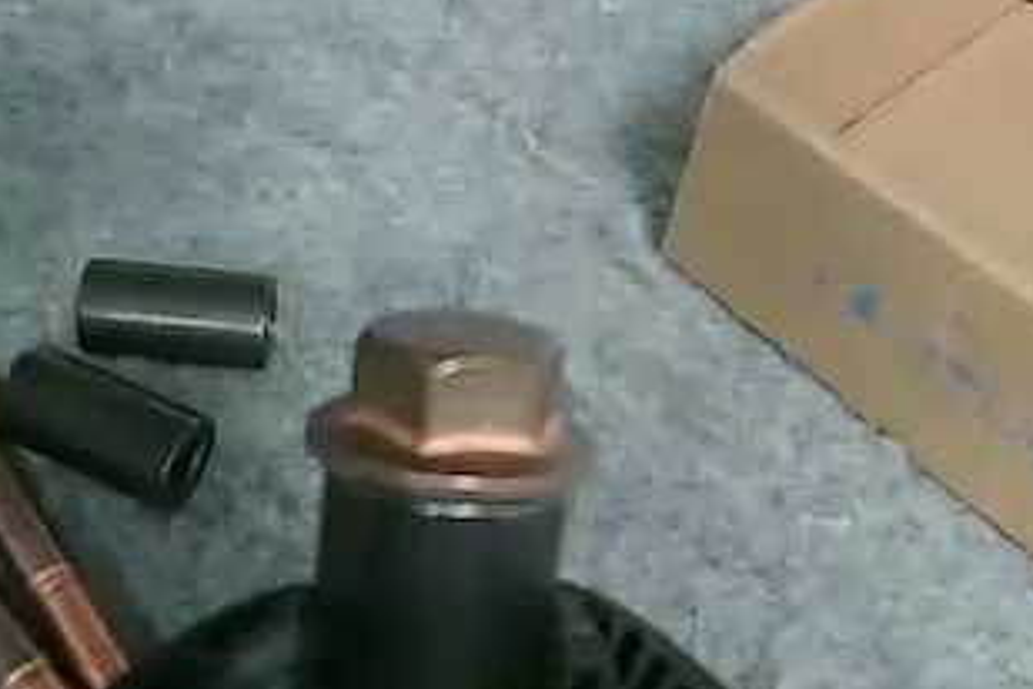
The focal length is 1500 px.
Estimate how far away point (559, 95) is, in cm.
34.4
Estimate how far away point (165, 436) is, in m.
0.254
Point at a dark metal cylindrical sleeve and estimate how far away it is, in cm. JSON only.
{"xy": [68, 406], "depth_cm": 25.5}
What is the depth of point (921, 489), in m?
0.285
